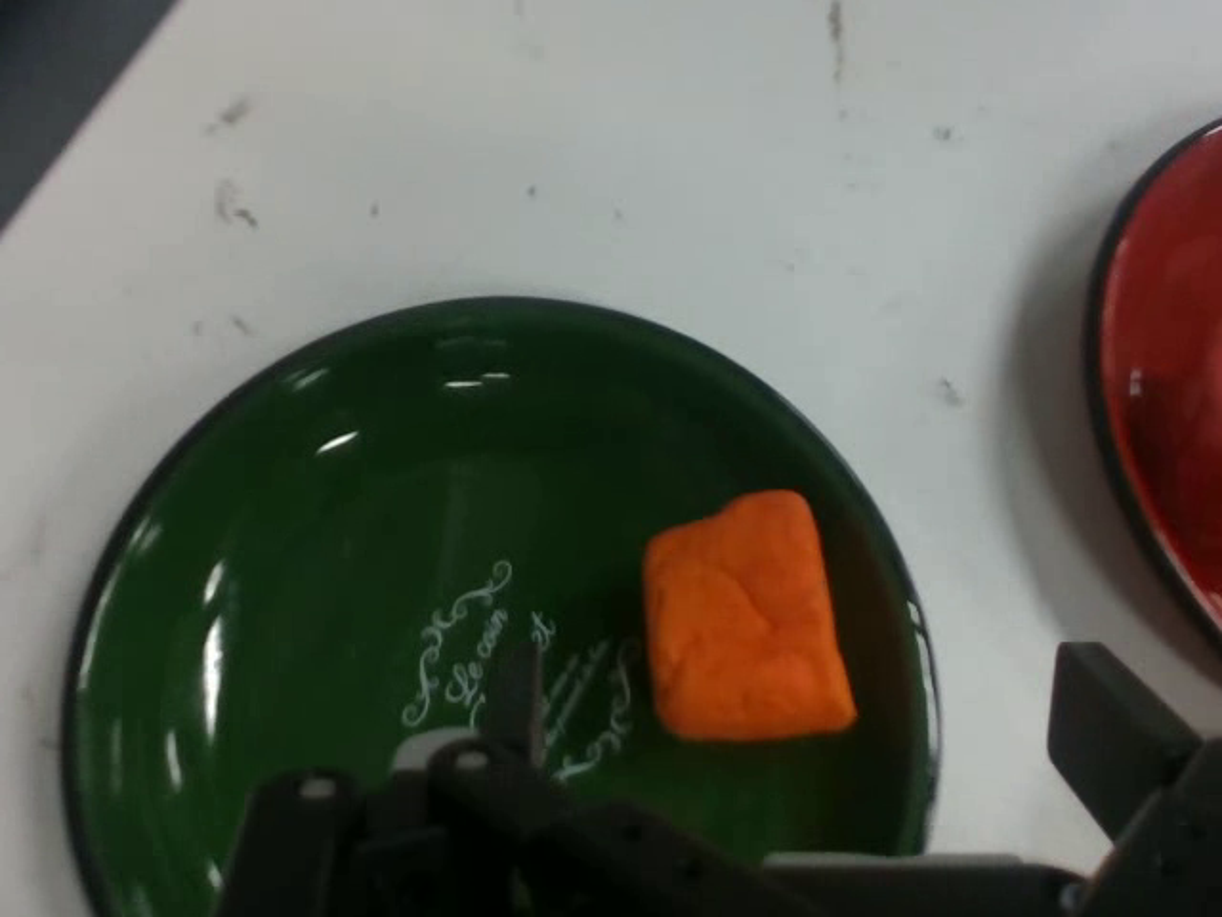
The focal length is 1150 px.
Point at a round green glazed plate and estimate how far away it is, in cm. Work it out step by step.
Location: (440, 488)
Opposite edges: (80, 631), (899, 557)
Size in pixels = sqrt((899 - 80)**2 + (631 - 557)**2) = 822 px
Actual size ~ 22.1 cm
Distance from the camera = focal length * actual size / size in pixels = 1150 * 22.1 / 822 = 30.9 cm
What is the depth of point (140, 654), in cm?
30.6
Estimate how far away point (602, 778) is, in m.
0.317
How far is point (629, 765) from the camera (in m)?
0.319
